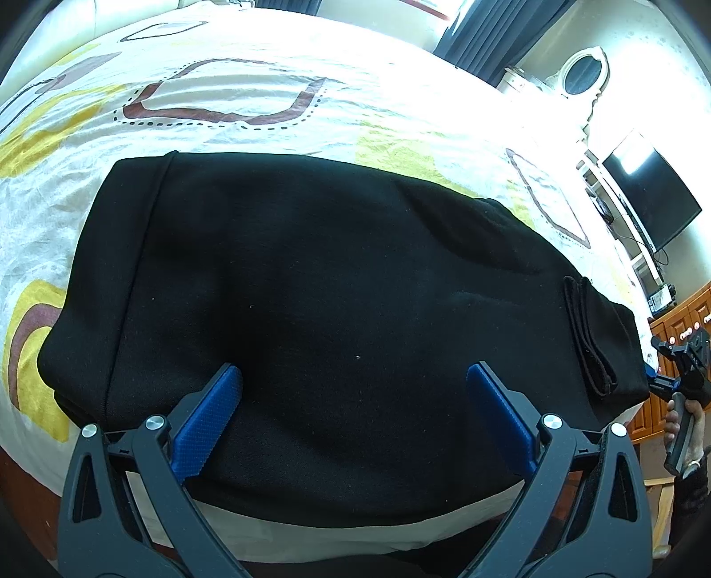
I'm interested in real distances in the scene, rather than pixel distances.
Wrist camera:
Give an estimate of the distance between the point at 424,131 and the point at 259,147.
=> I get 22.6cm.
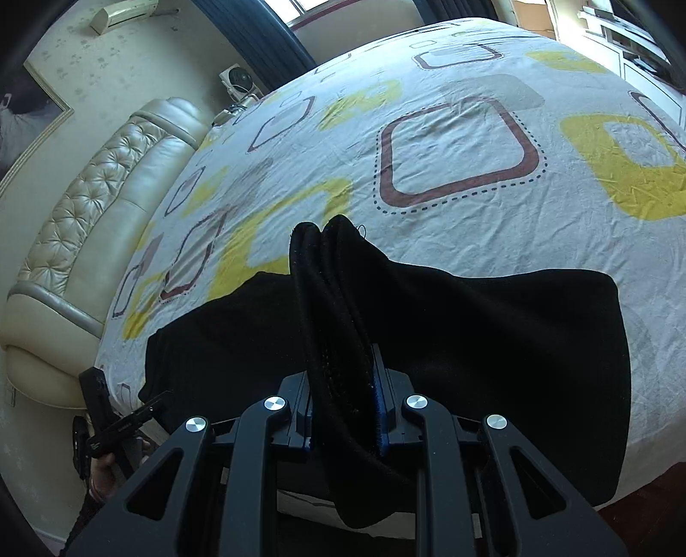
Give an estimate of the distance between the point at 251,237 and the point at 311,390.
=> I get 38.2cm.
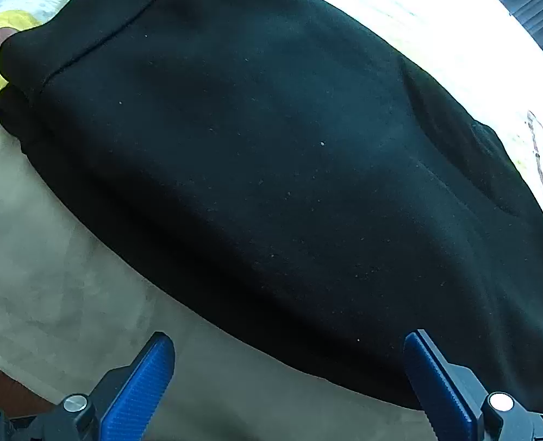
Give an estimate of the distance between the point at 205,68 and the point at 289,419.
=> I get 17.5cm.
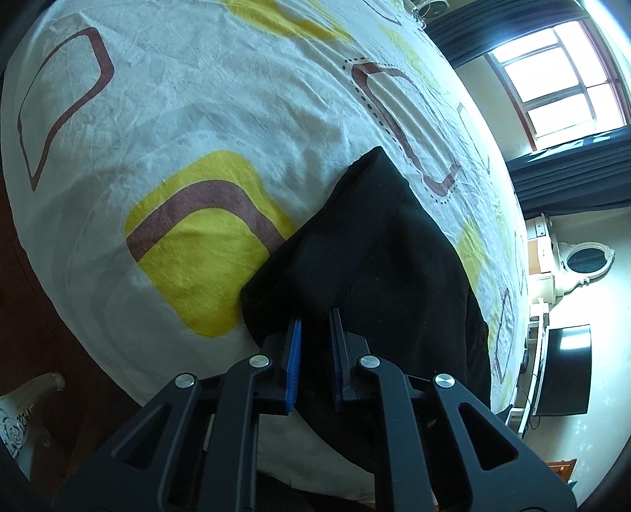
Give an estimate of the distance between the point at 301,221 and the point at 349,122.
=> I get 11.5cm.
